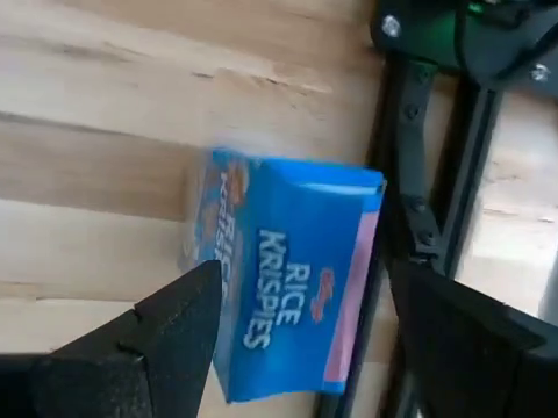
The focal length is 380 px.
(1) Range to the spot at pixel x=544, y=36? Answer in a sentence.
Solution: In this image, the depth of the spot at pixel x=544, y=36 is roughly 21.7 cm.
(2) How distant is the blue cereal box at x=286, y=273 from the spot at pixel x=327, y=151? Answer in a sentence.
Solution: The Euclidean distance from the spot at pixel x=327, y=151 to the blue cereal box at x=286, y=273 measures 13.1 cm.
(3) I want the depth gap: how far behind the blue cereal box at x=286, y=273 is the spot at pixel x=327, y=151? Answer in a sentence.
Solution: Taking the blue cereal box at x=286, y=273 as the reference, the spot at pixel x=327, y=151 is farther away by 11.6 cm.
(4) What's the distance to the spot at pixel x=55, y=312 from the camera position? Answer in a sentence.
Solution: Relative to the camera, the spot at pixel x=55, y=312 sits at a depth of 20.8 cm.
